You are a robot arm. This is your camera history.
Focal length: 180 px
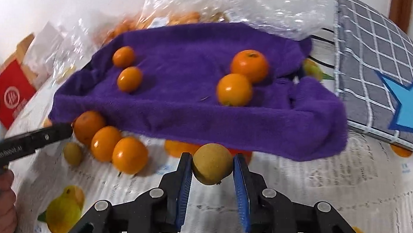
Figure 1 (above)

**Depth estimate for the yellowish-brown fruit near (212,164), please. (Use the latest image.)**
103 millimetres

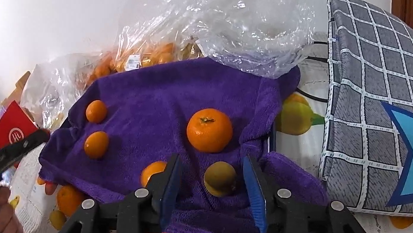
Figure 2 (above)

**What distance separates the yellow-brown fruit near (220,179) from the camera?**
131 millimetres

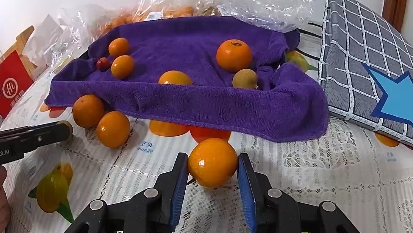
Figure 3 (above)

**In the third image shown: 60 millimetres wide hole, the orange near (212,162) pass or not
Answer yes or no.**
yes

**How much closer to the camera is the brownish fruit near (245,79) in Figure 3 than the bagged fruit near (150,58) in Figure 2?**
154 millimetres

